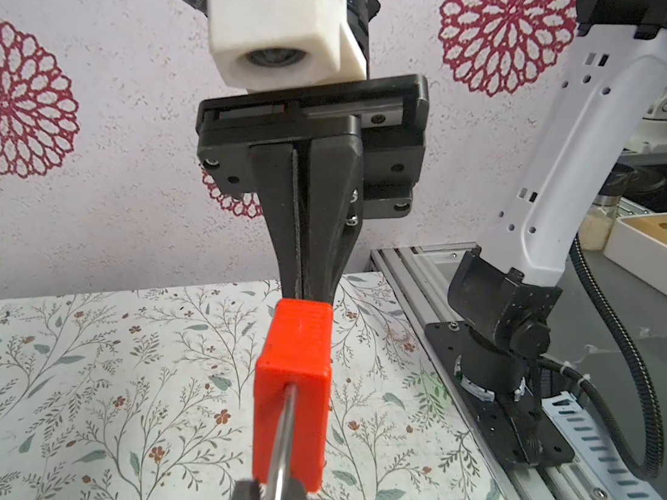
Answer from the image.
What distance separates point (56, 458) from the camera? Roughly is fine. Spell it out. Three hundred seventy-four millimetres.
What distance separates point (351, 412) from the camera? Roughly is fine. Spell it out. Four hundred fifty-three millimetres.
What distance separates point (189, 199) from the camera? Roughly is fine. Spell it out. Six hundred fifty-two millimetres.
